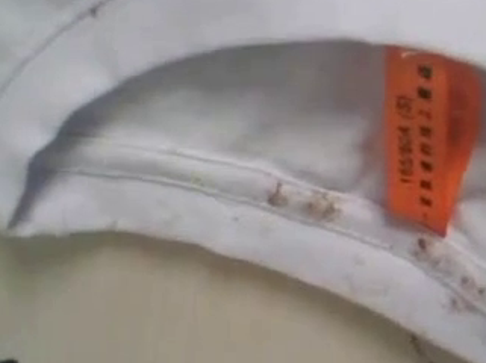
Question: the orange tag, width
Answer: Roughly 21 millimeters.

Question: Along the viewing direction, how far away is the orange tag?
Answer: It's 165 millimeters away.

